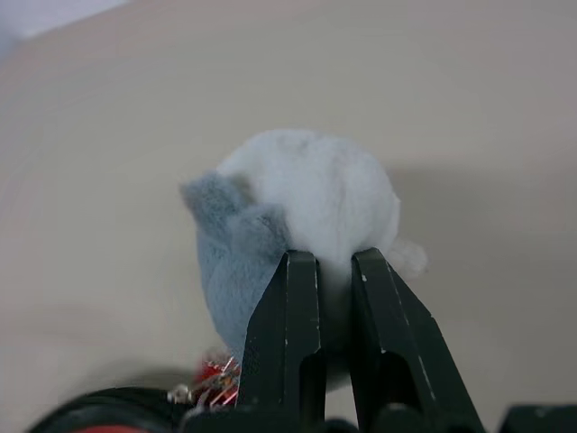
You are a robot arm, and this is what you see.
is the surface at (205,285) more distant from the lens than the small fuzzy ball at (298,226)
Yes.
What's the straight distance from the small fuzzy ball at (298,226) over to the surface at (68,402) (centimetres)?
About 16.8 centimeters.
checking depth order, the surface at (68,402) or the surface at (289,143) nearer the camera?
The surface at (289,143).
Need depth of the surface at (346,264) from the camera. Answer in centimetres.
About 8.2 centimeters.
Depth of the surface at (213,305) from the viewer (centimetres)?
About 10.7 centimeters.
